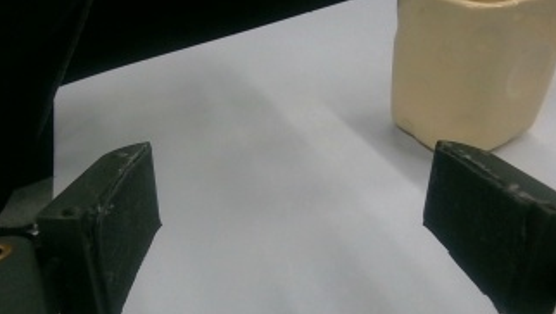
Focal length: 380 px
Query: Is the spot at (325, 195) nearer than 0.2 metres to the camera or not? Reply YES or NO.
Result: NO
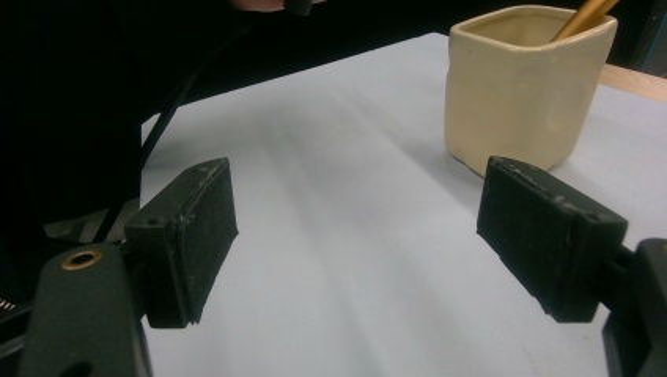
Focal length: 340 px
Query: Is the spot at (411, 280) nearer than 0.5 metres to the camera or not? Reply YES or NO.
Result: YES
